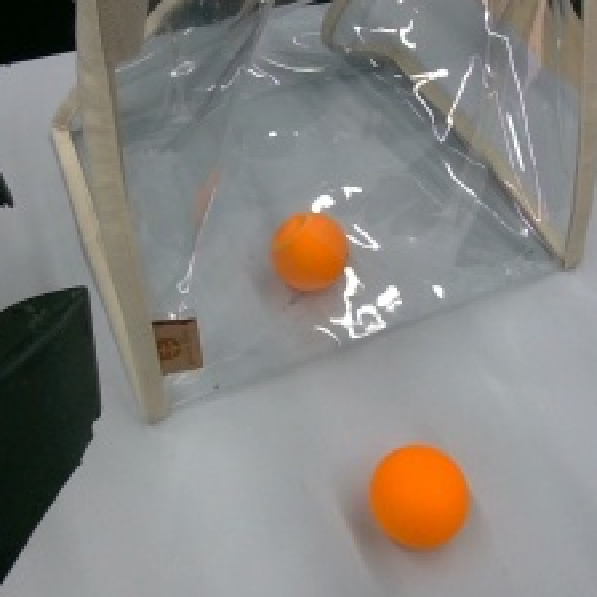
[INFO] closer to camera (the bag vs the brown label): The brown label.
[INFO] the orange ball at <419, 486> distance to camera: 22.4 centimeters.
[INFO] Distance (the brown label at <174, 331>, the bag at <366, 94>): 24.7 centimeters.
